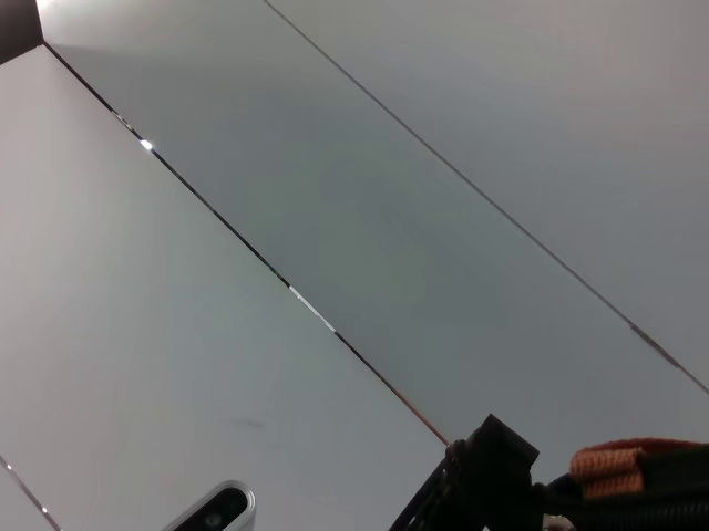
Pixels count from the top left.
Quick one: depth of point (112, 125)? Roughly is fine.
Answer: 102cm
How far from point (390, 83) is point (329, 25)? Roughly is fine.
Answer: 8cm
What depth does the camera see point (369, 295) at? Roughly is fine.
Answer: 81cm
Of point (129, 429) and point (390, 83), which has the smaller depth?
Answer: point (390, 83)
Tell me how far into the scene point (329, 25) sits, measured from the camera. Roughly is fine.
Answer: 60cm
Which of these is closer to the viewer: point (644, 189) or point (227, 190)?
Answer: point (644, 189)
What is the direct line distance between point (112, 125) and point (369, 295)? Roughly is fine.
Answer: 51cm
